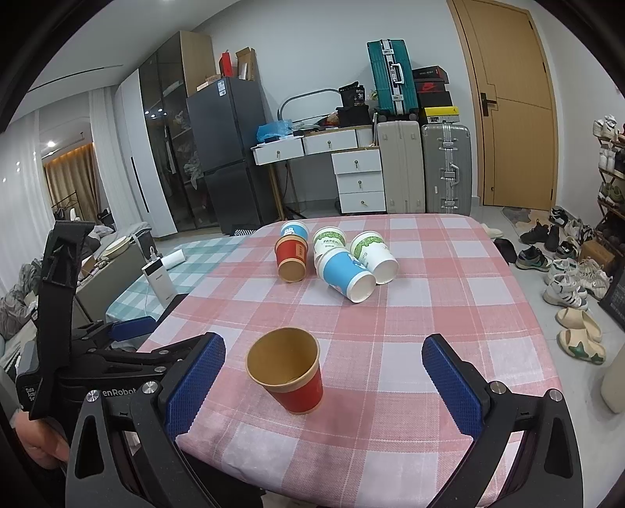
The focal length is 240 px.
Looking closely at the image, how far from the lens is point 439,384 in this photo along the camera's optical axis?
0.088 m

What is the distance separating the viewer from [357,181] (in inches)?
65.68

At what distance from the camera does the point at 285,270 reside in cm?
45.7

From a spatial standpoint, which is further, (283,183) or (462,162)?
(283,183)

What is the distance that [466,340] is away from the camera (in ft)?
0.899

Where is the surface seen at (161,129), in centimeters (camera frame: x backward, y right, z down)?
(-185.3, -177.0, -155.1)

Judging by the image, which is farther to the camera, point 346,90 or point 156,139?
point 156,139

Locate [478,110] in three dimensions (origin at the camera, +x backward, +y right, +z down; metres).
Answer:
(-1.406, 1.360, -1.396)

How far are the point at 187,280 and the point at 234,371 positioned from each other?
59.9 centimetres

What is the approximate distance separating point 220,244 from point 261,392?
0.874 m

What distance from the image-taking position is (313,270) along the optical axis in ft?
1.634

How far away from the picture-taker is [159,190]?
7.373 ft

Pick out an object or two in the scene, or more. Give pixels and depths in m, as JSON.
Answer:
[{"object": "bench", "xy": [410, 313], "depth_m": 0.344}, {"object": "blue-and-white cartoon cup", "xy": [293, 229], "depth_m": 0.551}]

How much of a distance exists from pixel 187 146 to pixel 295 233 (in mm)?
2267

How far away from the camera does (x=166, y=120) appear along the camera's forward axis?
70.33 inches

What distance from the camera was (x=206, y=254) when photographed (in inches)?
37.09

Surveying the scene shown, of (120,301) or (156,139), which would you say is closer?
(120,301)

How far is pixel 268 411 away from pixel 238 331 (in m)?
0.164
